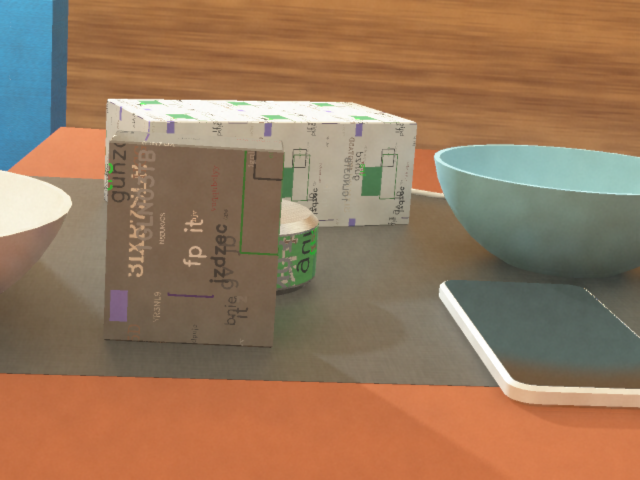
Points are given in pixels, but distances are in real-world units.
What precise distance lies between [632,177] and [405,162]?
136mm

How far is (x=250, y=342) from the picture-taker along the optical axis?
513 millimetres

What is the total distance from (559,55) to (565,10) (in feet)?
0.137

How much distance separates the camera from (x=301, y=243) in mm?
592

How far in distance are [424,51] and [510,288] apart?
0.594 meters

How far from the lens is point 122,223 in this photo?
0.498m

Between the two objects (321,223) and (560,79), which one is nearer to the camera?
(321,223)

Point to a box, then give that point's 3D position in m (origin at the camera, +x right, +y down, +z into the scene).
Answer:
(192, 239), at (-0.052, 0.000, 0.501)

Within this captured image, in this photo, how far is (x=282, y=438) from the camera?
0.421m

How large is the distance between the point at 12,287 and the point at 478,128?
68.4cm

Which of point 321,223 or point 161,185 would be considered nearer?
point 161,185

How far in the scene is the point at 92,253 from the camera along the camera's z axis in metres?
0.648

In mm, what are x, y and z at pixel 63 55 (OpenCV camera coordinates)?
(-639, -460, 3092)

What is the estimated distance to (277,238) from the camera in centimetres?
50.3

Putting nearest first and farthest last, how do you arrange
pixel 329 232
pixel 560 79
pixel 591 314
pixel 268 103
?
1. pixel 591 314
2. pixel 329 232
3. pixel 268 103
4. pixel 560 79

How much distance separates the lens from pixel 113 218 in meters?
0.497

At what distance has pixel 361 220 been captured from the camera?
755 mm

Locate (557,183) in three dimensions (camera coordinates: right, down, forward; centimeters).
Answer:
(14.5, -3.4, 75.6)
